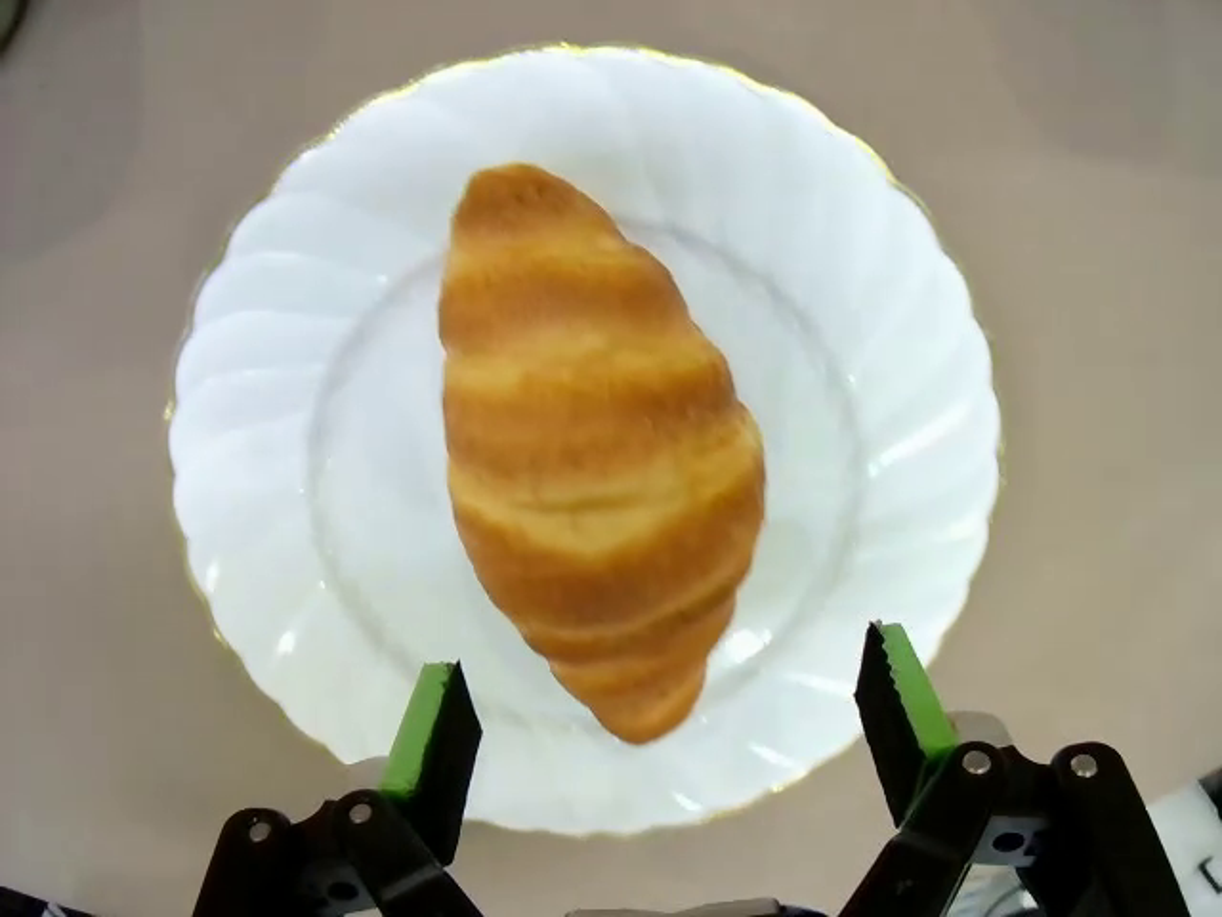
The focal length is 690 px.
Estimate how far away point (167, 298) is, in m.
0.152
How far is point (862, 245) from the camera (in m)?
0.150
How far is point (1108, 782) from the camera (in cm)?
7.7
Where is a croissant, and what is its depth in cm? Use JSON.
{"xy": [604, 444], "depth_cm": 12.9}
